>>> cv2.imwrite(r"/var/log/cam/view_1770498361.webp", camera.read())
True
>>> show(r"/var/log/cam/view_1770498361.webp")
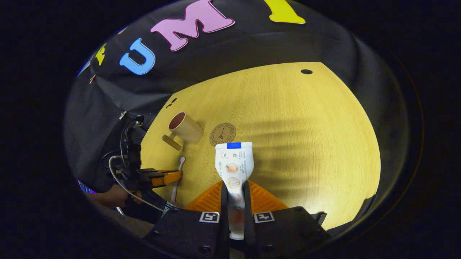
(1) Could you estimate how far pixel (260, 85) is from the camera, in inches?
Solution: about 16.6 inches
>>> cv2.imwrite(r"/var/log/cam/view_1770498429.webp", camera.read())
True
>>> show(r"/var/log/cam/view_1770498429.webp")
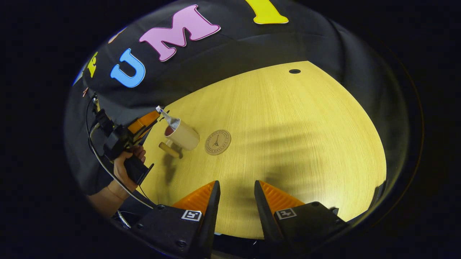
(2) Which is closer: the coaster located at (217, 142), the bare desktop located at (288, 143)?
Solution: the bare desktop
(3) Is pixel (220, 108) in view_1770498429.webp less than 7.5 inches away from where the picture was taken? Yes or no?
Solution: no
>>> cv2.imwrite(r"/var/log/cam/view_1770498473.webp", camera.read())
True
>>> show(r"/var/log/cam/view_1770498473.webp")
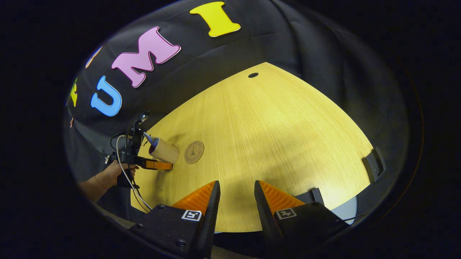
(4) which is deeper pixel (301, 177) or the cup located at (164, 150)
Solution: the cup located at (164, 150)
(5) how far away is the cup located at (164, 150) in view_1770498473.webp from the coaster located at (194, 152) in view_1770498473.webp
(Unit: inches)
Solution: about 4.2 inches
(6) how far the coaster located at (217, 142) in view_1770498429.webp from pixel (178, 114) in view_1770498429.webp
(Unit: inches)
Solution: about 16.0 inches
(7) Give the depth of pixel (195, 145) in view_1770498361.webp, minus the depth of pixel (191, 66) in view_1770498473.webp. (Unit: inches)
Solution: -3.9 inches
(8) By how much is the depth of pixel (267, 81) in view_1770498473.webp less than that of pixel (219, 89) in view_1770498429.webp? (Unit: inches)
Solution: 6.0 inches
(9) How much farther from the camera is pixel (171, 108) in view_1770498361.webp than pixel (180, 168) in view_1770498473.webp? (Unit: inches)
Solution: 13.3 inches
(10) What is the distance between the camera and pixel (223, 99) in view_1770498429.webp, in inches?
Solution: about 18.9 inches
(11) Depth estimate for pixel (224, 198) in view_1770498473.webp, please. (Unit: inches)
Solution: about 8.8 inches
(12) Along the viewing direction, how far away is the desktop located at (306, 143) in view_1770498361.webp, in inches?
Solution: about 8.9 inches
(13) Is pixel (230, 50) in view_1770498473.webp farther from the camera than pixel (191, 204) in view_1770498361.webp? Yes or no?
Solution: yes
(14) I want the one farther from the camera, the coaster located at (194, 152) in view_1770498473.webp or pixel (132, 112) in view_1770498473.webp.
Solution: pixel (132, 112) in view_1770498473.webp
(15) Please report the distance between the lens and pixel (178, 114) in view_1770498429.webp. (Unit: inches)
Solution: about 24.0 inches
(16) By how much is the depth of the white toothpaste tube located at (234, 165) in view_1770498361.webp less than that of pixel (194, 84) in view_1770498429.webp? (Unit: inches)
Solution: 20.0 inches
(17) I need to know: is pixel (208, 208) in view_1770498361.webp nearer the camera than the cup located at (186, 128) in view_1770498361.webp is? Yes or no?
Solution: yes
